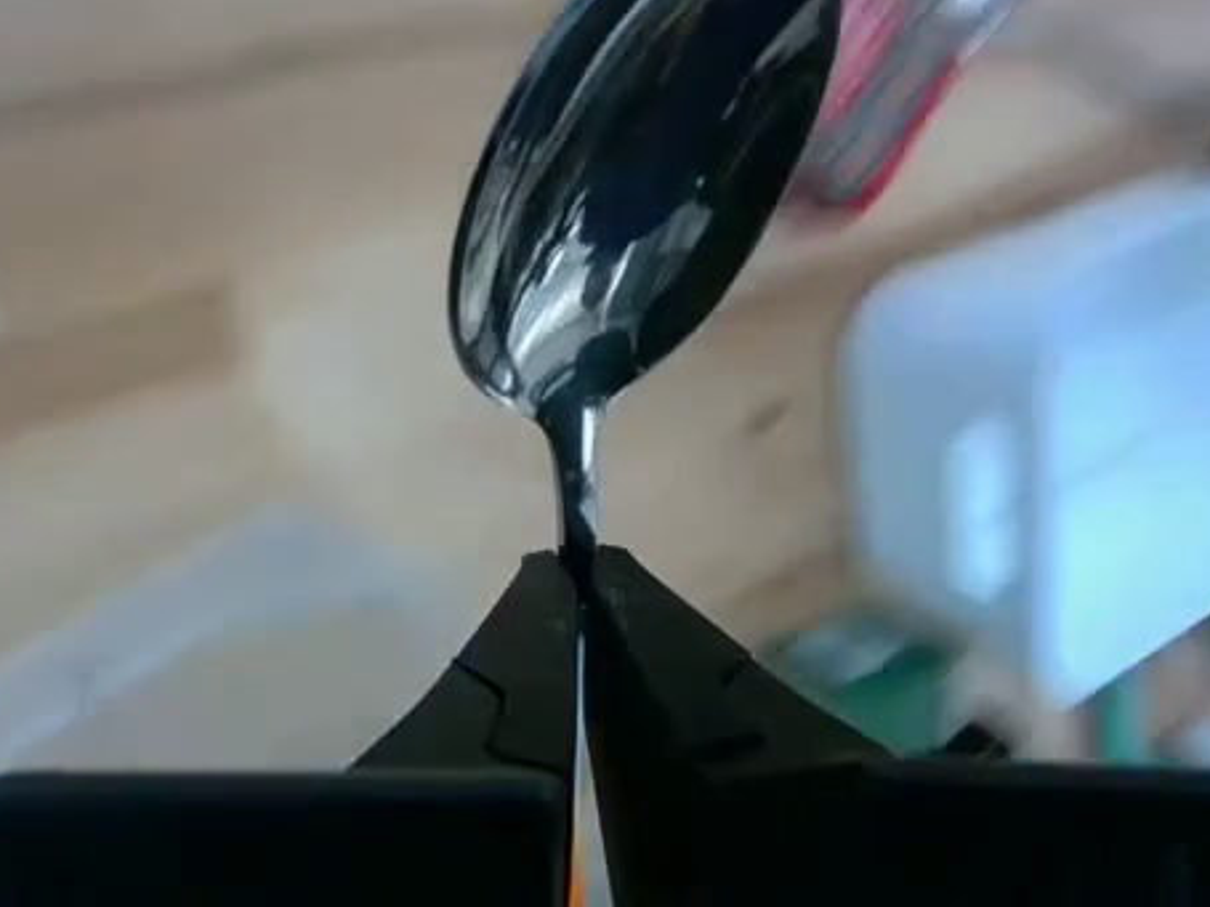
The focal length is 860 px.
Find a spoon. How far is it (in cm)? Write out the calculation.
Position in the image: (666, 99)
Opposite edges: (480, 162), (729, 282)
Apparent span = √((729 - 480)² + (282 - 162)²) = 276 px
Real span ≈ 3.5 cm
Distance from the camera = focal length × real span / apparent span = 860 × 3.5 / 276 = 10.9 cm
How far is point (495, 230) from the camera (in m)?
0.103
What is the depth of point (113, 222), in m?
0.205
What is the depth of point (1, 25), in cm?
18.7
